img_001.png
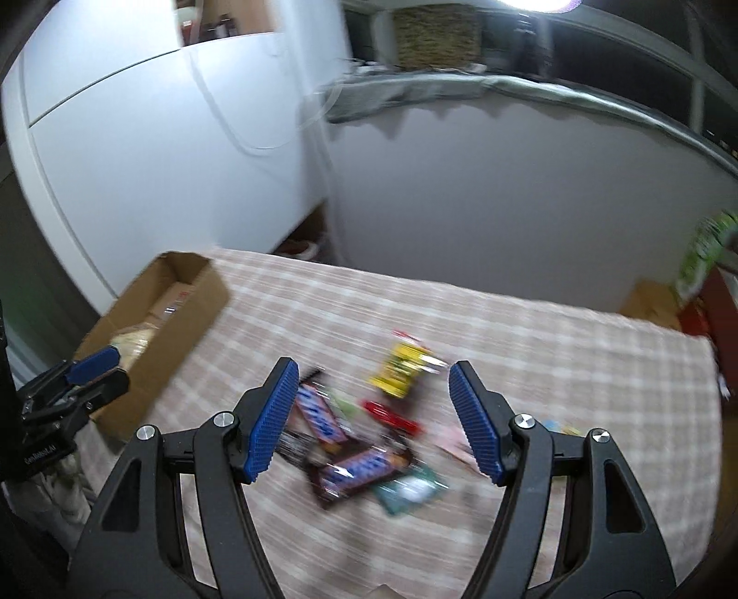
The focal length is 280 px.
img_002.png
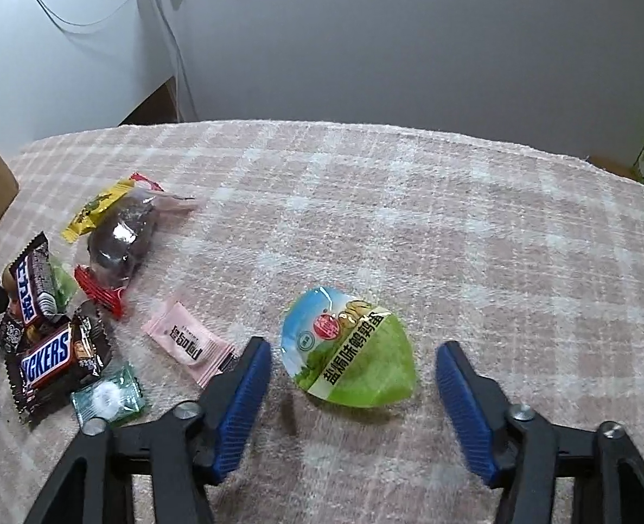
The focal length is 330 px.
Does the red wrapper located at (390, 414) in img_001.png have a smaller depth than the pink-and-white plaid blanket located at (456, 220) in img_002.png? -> Nope.
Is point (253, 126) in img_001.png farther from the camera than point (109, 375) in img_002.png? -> Yep.
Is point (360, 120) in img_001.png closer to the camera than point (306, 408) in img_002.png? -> Nope.
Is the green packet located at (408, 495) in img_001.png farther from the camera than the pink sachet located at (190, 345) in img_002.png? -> Yep.
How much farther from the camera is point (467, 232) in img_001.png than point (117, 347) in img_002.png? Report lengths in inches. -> 22.1
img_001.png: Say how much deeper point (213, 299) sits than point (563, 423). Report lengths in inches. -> 5.4
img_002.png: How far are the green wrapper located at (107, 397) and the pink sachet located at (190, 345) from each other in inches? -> 2.0
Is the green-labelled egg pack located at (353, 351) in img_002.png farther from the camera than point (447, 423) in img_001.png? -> Nope.
